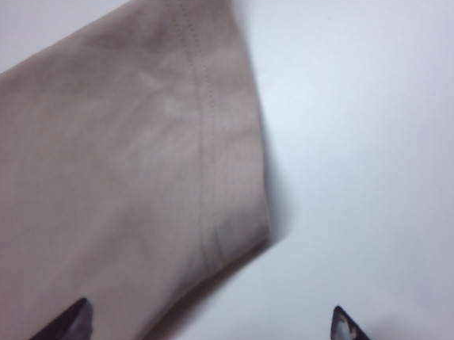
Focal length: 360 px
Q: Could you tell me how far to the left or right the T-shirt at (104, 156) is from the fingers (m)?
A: left by 0.062 m
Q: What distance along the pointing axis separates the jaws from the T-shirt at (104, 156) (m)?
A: 0.093 m
